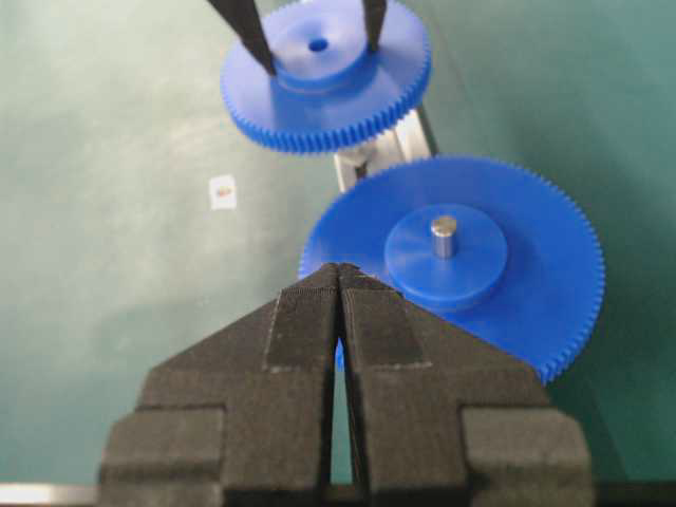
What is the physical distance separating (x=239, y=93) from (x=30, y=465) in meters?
0.23

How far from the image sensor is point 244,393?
88 millimetres

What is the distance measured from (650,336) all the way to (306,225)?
20.6 centimetres

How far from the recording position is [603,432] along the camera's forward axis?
329 mm

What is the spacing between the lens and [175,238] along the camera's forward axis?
1.459ft

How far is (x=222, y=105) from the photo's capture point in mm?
514

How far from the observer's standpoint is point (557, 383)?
347mm

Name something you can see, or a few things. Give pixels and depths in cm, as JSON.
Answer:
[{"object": "shaft", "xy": [444, 239], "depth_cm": 32.3}, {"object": "small gear", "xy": [350, 106], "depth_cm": 31.9}]

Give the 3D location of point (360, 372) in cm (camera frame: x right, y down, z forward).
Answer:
(0.4, 1.5, 9.7)

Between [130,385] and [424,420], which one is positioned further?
[130,385]

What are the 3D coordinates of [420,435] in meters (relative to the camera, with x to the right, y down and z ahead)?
(0.010, 0.020, 0.080)

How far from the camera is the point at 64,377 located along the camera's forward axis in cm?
39.6

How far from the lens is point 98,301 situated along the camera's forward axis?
42.5cm

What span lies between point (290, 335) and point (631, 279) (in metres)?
0.32

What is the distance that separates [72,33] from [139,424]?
604mm

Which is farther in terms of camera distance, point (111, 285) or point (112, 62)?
point (112, 62)

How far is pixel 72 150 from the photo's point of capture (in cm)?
51.2

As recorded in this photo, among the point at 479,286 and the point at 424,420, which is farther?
the point at 479,286
